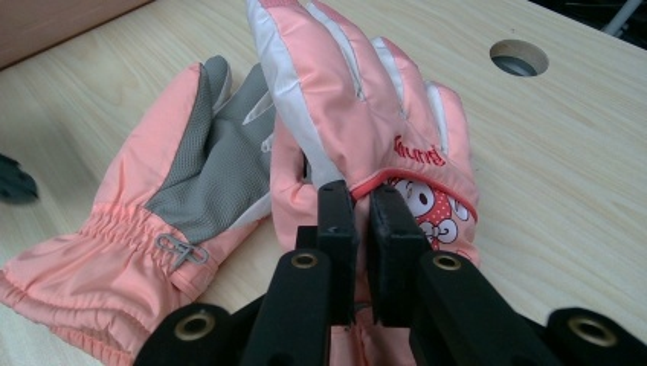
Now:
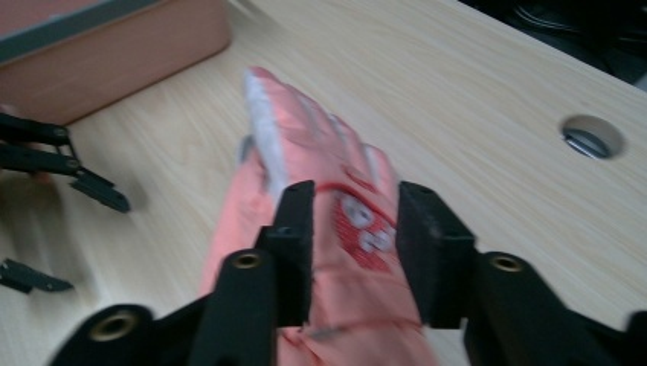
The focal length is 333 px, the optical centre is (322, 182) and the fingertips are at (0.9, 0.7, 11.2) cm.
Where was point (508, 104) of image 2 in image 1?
[443, 35]
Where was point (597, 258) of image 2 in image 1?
[519, 160]
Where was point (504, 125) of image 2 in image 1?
[439, 54]
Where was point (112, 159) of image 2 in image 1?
[41, 105]
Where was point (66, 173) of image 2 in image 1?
out of view
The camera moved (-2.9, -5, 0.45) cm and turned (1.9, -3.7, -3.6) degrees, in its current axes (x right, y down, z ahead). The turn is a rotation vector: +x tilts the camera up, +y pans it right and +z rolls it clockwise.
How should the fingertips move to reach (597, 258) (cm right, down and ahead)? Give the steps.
Same point in image 1: (519, 160)
Lens distortion: small
Without the rotation = (519, 160) rotated by (-1.9, 3.7, 3.6) degrees = (550, 184)
Parallax in y = 184 − 258 = -74 px
Pixels from centre = 184 − 182 = 2 px
Depth = (focal length × move down − pixels from centre × move ahead) / parallax = (333 × (-5) − 2 × 0.45) / (-74) = (-1665 − 0.9) / (-74) = -1665.9 / (-74) = 22.5 cm
Right of the camera ≈ 18.8 cm
Down from the camera ≈ 5.2 cm
Offset = (right, down, depth) − fingertips = (18.8, 5.2, 22.5) − (0.9, 0.7, 11.2) = (17.9, 4.5, 11.3) cm
Between the fingers? no
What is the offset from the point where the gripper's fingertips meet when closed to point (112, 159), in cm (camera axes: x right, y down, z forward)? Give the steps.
Same point in image 1: (41, 105)
Lens distortion: small
Without the rotation = (41, 105) rotated by (-1.9, 3.7, 3.6) degrees = (83, 104)
Parallax in y = 104 − 159 = -55 px
Pixels from centre = 104 − 182 = -78 px
Depth = (focal length × move down − pixels from centre × move ahead) / parallax = (333 × (-5) − (-78) × 0.45) / (-55) = (-1665 − (-35.1)) / (-55) = -1629.9 / (-55) = 29.6 cm
Right of the camera ≈ -19.0 cm
Down from the camera ≈ -2.1 cm
Offset = (right, down, depth) − fingertips = (-19.0, -2.1, 29.6) − (0.9, 0.7, 11.2) = (-19.9, -2.8, 18.4) cm
Between the fingers? no
